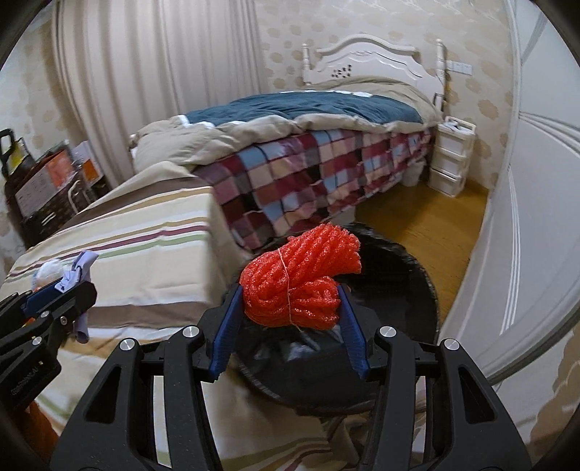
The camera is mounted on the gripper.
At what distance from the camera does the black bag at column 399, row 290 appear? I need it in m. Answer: 0.305 m
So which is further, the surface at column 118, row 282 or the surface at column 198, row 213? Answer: The surface at column 198, row 213
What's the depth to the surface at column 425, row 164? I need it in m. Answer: 1.452 m
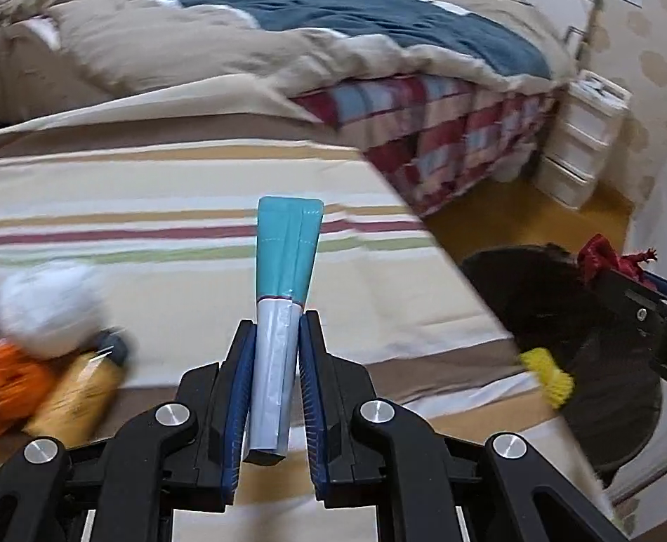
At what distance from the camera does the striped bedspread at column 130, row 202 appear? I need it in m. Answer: 0.296 m
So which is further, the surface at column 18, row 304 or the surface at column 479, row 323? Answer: The surface at column 479, row 323
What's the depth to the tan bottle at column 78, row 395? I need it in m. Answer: 0.160 m
